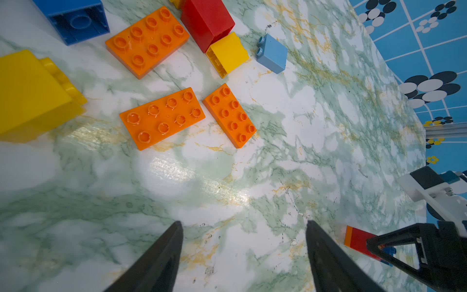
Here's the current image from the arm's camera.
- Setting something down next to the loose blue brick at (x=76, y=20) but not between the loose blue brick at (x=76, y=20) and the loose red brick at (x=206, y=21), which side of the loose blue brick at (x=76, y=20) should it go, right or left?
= left
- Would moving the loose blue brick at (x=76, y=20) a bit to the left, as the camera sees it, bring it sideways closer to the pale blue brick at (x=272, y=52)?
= no
